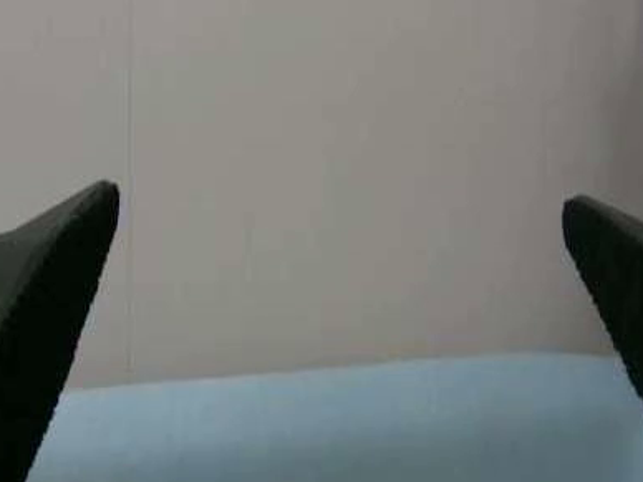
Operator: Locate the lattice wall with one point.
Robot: I can't tell, because I don't see any lattice wall.
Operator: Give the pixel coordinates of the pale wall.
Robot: (345,52)
